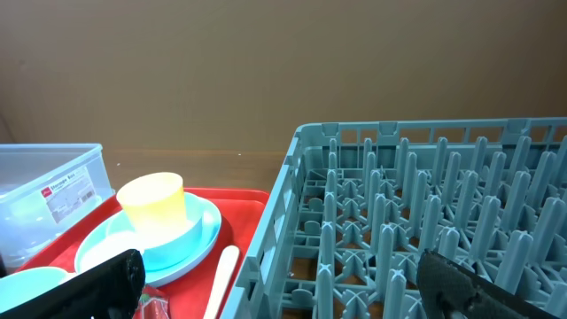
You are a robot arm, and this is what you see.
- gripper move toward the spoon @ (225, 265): Left by 6.7 centimeters, down by 18.7 centimeters, forward by 18.7 centimeters
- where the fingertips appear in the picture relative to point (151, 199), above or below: Below
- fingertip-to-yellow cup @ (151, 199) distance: 28.8 centimeters
